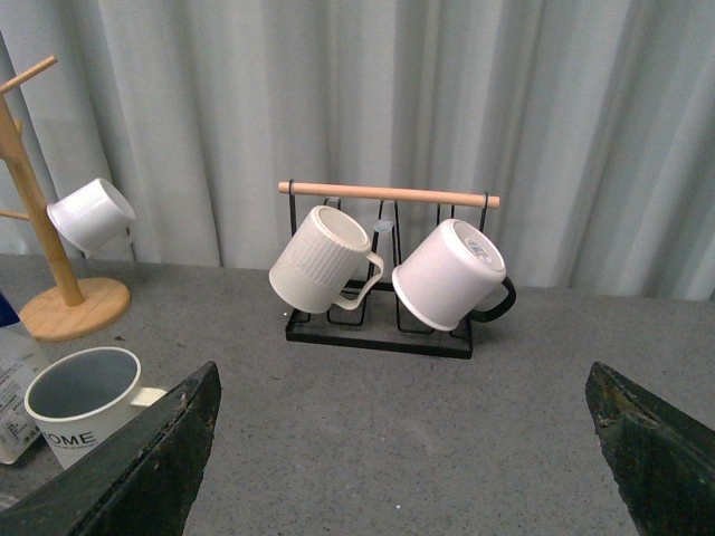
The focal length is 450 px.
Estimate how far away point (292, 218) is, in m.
0.52
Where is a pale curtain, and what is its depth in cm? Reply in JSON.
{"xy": [336, 91], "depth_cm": 58.7}
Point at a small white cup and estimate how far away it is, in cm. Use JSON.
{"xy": [93, 214], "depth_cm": 51.4}
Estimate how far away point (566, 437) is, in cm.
42.8
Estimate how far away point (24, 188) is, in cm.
49.0
